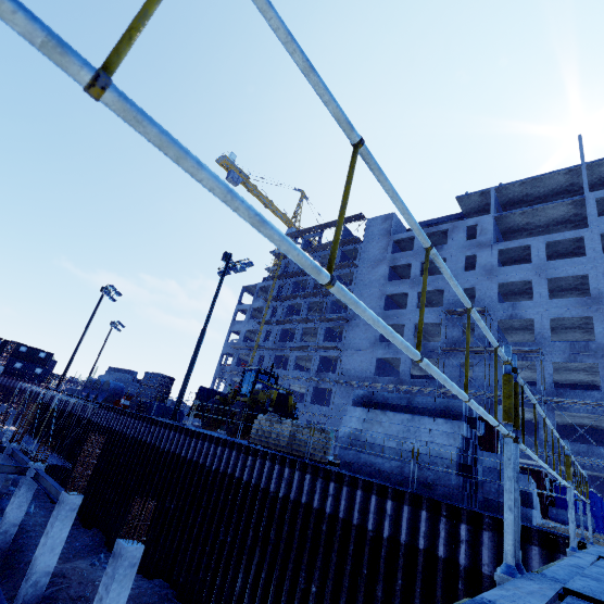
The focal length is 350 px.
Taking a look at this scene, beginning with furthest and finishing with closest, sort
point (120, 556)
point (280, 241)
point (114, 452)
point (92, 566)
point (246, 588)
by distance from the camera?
point (114, 452), point (92, 566), point (246, 588), point (120, 556), point (280, 241)

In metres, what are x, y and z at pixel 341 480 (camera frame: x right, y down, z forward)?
(1.28, 5.87, 11.58)

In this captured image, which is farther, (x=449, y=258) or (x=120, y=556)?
(x=449, y=258)

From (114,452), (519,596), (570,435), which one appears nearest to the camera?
(519,596)

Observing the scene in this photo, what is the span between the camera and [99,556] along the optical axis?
15.8m

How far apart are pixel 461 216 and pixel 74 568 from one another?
162ft

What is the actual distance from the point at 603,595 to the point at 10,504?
21.6m

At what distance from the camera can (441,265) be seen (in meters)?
1.62

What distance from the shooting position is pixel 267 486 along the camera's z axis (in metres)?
13.1

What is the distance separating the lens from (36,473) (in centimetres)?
1595

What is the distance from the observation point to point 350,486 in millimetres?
11265

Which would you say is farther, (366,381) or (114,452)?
(366,381)

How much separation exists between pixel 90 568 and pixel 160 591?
3.96 m

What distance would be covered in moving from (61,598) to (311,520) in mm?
10064

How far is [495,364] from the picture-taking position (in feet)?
7.56

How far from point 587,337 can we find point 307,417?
29.5m

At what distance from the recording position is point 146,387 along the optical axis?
75.8ft

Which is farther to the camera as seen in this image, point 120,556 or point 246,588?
point 246,588

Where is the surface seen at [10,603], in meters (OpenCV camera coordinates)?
(-10.88, 11.22, 12.71)

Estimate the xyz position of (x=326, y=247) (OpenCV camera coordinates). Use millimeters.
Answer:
(3575, -8257, 52243)

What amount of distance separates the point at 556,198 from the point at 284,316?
36434mm

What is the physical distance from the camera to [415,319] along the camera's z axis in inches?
1540

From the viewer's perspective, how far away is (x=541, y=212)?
1460 inches
